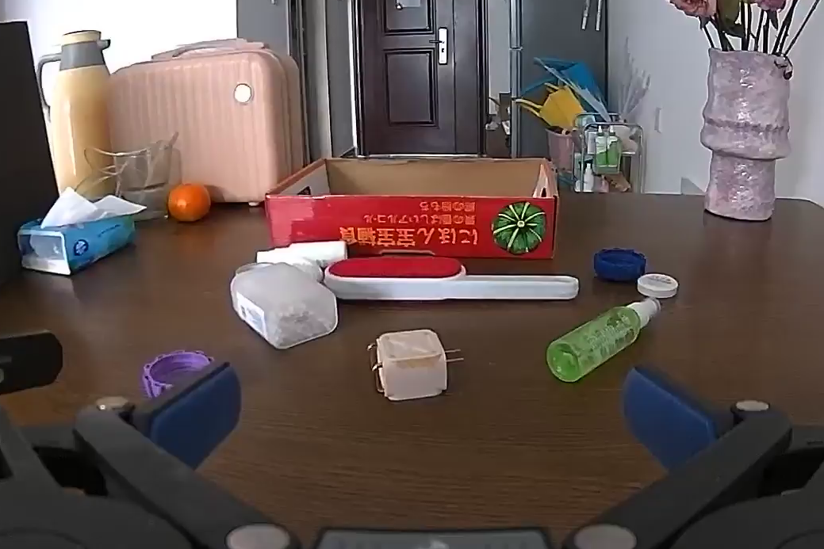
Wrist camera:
If a horizontal line sweeps down the photo from its top edge, which would it touch first, the beige plug adapter or the blue cap at column 619, row 265?
Answer: The blue cap.
Using screen coordinates where y increases downward, is the dy needed to move a cursor from the blue cap at column 619, row 265 to the beige plug adapter negative or positive?
Answer: Positive.
After turning the image 90 degrees clockwise, is the beige plug adapter above or below the green spray bottle at column 599, row 341?
Answer: Above.
Cutting a strip off one side of this photo to lose the beige plug adapter but keep the green spray bottle at column 599, row 341, which side should I cut, left or right?
Answer: Left.
Suppose the blue cap at column 619, row 265 were placed in the beige plug adapter's spot. Would it appear smaller in the camera image than it does now?
Answer: No.
